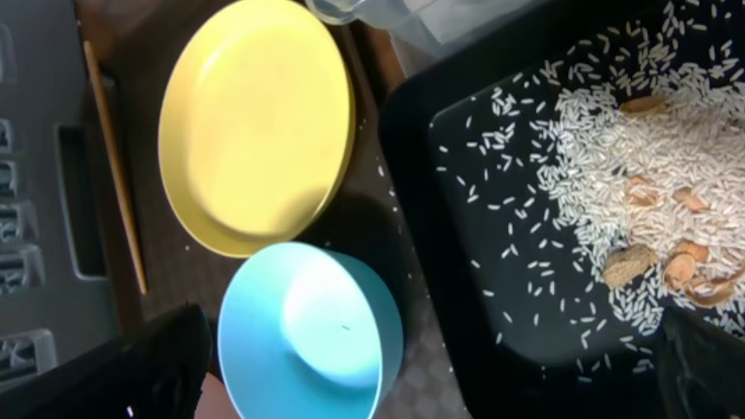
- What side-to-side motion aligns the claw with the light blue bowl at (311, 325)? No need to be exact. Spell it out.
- seventy-seven millimetres left
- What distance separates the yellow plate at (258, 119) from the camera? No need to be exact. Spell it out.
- three hundred thirty-two millimetres
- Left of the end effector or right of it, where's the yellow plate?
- left
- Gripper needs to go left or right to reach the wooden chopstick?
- left
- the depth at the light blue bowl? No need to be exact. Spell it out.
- two hundred ninety-eight millimetres
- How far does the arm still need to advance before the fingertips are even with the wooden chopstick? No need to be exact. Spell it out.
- two hundred seventy-eight millimetres
